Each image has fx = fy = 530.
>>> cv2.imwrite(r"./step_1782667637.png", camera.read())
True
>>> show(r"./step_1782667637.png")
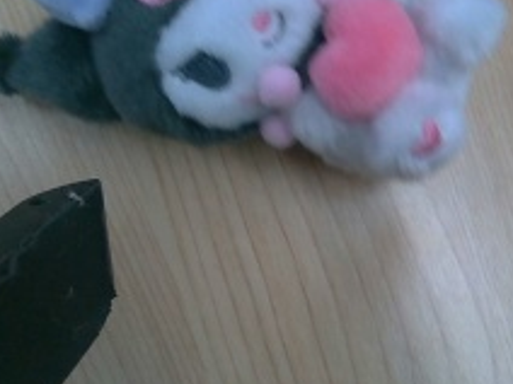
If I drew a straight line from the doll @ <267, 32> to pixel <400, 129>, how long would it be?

3.7 cm

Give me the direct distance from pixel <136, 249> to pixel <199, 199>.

2.4 cm

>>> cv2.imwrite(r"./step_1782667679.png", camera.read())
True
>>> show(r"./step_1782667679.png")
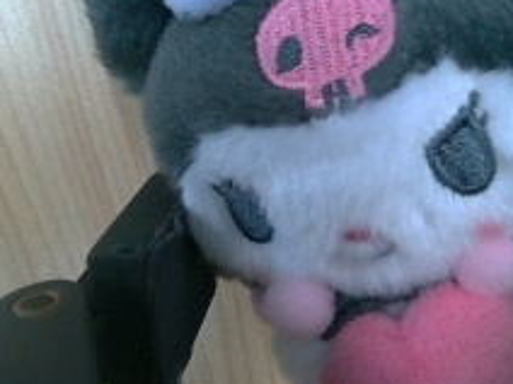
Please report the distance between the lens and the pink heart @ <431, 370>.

6.9 cm

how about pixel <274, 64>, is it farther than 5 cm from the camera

Yes

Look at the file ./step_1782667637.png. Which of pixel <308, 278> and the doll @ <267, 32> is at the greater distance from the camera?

Pixel <308, 278>

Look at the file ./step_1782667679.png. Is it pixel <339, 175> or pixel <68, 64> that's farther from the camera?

Pixel <68, 64>

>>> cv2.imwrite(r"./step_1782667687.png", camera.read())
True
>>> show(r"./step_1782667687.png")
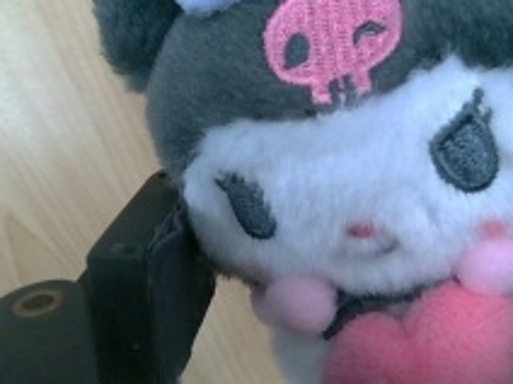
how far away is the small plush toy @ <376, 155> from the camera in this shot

6.8 cm

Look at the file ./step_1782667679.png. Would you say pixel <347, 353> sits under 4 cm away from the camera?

No

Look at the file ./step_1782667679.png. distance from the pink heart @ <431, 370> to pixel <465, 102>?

3.6 cm

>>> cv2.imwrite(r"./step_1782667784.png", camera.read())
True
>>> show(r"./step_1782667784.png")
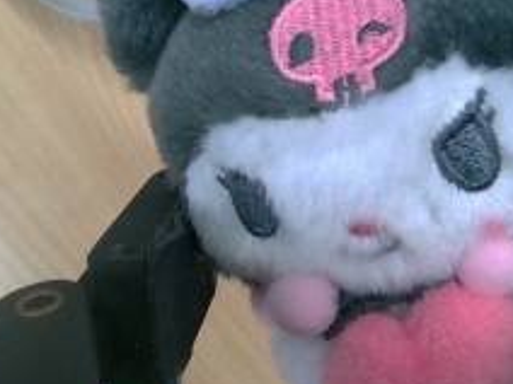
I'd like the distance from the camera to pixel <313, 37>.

6.6 cm

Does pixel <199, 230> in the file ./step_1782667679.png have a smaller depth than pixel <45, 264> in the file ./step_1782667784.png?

Yes

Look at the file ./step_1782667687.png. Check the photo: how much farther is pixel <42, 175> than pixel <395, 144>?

18.8 cm

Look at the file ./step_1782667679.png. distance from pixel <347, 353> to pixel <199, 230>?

2.9 cm

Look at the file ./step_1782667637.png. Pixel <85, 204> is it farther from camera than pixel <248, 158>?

No

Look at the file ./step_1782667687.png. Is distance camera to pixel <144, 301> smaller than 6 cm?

No

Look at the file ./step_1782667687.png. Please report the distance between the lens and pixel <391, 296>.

7.6 cm

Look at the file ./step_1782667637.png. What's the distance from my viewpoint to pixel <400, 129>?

11.6 cm

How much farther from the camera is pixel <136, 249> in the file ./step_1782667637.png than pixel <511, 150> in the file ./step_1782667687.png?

9.9 cm

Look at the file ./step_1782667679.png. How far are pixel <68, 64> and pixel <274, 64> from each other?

7.7 cm

